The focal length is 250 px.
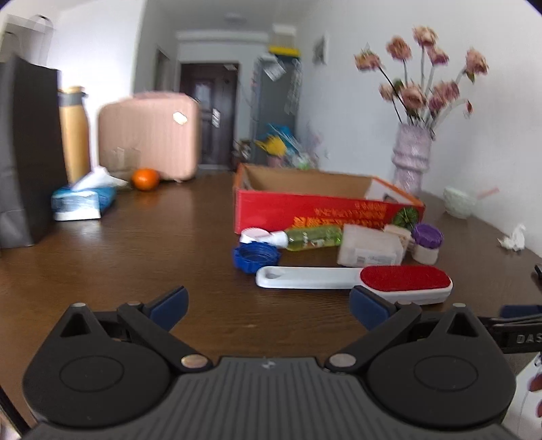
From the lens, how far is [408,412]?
36mm

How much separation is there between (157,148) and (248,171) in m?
0.261

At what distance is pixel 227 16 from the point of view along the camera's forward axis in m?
2.868

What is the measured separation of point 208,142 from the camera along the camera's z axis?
466.9 centimetres

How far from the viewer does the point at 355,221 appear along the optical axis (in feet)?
1.282

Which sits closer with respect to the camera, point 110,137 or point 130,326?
point 130,326

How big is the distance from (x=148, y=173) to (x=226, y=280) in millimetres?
423

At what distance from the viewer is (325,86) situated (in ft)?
6.705

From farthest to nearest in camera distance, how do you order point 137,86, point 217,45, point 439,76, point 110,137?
point 217,45, point 137,86, point 439,76, point 110,137

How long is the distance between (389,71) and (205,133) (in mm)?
4090

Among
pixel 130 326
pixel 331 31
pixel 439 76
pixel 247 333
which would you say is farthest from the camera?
pixel 331 31

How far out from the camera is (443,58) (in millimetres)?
441

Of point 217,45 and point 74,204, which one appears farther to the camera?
point 217,45

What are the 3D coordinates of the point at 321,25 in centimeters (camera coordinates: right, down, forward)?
(53.9, -206.6, 196.0)

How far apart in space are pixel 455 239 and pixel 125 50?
10.560 feet

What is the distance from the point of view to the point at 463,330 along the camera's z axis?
69 millimetres

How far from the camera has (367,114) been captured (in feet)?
4.628

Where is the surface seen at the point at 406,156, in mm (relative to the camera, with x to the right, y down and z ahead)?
(441, -223, 708)

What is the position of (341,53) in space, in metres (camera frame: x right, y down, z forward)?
(0.582, -1.397, 1.650)

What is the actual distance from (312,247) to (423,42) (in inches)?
26.45

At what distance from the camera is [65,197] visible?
0.353 m

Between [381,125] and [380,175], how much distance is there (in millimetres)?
290

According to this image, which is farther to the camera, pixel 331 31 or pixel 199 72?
pixel 199 72
